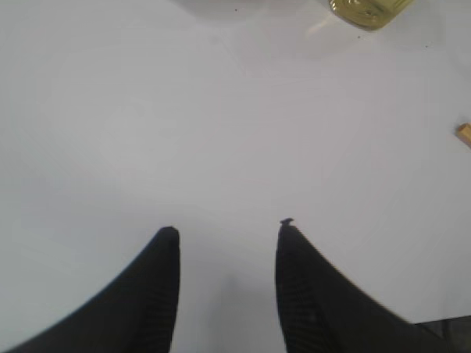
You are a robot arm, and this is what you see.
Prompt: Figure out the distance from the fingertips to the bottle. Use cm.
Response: 29.5 cm

